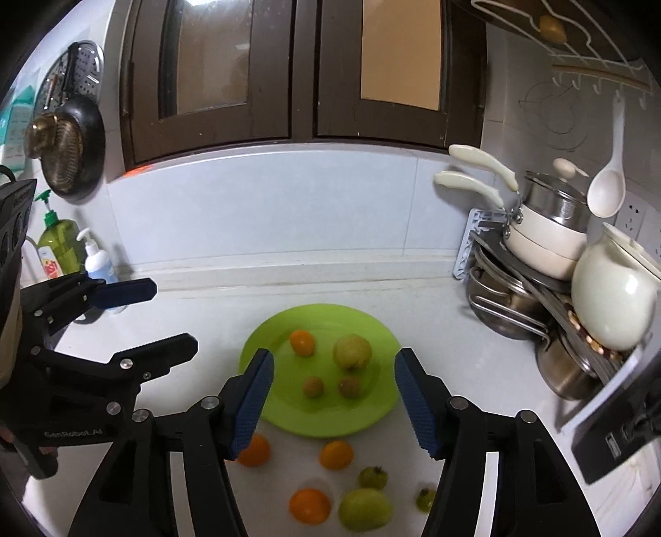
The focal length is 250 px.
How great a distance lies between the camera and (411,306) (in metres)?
0.448

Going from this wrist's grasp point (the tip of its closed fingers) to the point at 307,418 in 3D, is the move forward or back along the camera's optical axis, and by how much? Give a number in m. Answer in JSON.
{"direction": "forward", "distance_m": 0.132}

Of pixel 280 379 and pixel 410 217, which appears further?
pixel 410 217

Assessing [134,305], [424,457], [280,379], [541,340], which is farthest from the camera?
[134,305]

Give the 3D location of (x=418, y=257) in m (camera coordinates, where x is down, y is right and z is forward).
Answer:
(-0.054, 0.172, 0.501)

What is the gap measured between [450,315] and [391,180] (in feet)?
0.867

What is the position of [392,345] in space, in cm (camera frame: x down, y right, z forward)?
(8.6, 8.3, 34.8)

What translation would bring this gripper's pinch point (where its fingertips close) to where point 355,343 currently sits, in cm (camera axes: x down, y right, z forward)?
(3.7, 2.5, 18.3)

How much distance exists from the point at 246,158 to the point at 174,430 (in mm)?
396

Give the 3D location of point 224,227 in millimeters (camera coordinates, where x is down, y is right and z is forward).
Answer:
(-102, -198, 419)

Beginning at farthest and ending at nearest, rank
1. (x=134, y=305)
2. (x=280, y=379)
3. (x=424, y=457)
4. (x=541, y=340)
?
(x=134, y=305) > (x=541, y=340) > (x=280, y=379) > (x=424, y=457)

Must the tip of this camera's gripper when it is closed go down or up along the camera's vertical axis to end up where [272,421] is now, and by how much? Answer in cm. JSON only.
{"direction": "down", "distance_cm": 11.7}

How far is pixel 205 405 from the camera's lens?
0.071m

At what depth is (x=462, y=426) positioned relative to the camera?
0.203 feet

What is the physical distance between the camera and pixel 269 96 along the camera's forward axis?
35.0 cm

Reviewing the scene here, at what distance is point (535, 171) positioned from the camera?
0.364 m

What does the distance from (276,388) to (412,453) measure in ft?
0.608

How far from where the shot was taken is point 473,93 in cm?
36.1

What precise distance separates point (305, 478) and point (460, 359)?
277mm

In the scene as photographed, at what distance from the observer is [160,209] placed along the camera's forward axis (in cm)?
37.5

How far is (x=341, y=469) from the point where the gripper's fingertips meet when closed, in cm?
17.4

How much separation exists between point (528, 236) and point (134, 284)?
0.491 m

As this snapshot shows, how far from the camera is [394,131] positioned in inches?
16.23

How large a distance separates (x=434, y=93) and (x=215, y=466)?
1.961ft

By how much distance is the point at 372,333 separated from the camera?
1.219 ft

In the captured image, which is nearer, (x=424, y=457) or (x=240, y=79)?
(x=424, y=457)

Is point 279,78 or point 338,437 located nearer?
point 338,437
